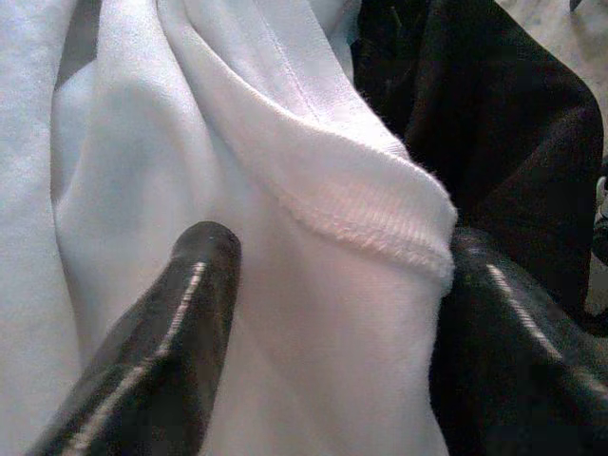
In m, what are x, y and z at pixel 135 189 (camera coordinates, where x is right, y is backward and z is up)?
(-0.048, -0.106, 0.011)

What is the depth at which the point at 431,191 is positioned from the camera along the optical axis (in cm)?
7.1

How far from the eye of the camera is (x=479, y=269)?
71mm

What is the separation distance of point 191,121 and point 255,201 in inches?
1.10

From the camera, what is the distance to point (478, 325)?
0.067 metres

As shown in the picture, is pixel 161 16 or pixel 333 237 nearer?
pixel 333 237

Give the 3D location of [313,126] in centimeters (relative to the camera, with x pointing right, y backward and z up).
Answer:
(0.1, -8.3, 2.2)

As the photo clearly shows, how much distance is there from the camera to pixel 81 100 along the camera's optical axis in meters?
0.114

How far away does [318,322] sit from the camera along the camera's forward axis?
0.272ft

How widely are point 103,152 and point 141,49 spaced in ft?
0.097

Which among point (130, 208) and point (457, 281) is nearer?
point (457, 281)

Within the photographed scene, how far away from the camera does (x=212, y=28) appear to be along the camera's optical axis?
10.0 cm

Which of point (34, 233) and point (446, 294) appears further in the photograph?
point (34, 233)

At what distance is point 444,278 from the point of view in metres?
0.072

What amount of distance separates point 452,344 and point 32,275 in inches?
4.10

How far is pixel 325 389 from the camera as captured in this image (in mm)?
82

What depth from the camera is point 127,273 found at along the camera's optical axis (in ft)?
0.337

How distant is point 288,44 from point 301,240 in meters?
0.052

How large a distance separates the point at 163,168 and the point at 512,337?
0.297 feet

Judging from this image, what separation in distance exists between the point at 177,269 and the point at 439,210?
0.051 metres

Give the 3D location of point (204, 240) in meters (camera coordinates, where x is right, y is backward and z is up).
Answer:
(-0.023, -0.087, -0.002)
